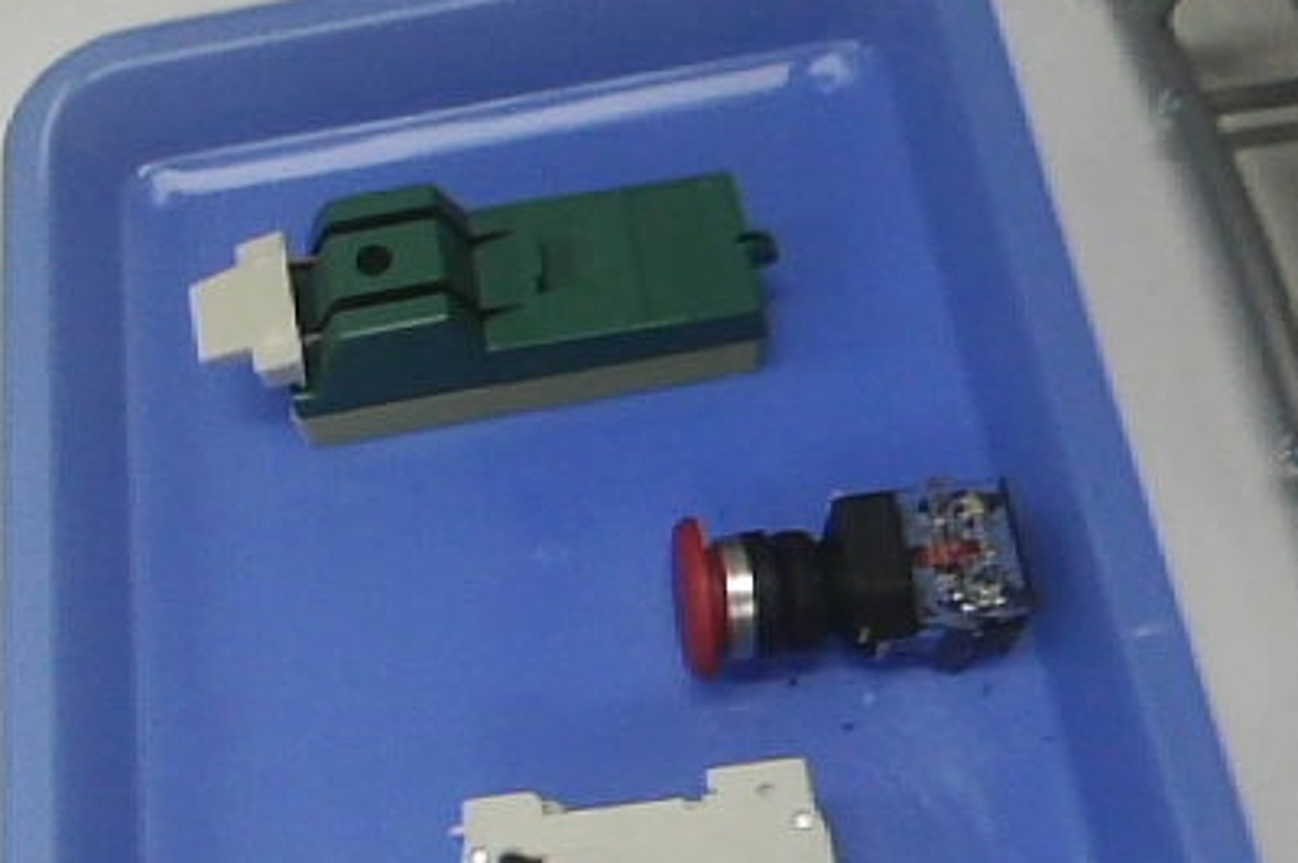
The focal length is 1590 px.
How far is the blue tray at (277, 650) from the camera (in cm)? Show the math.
Actual size ~ 26.3 cm
Opposite edges: (5, 599), (1163, 567)
Apparent size = sqrt((1163 - 5)**2 + (599 - 567)**2) = 1158 px
Depth = focal length * actual size / apparent size = 1590 * 26.3 / 1158 = 36.1 cm
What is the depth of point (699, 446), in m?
0.399
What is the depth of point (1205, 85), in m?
0.412
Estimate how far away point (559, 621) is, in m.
0.386
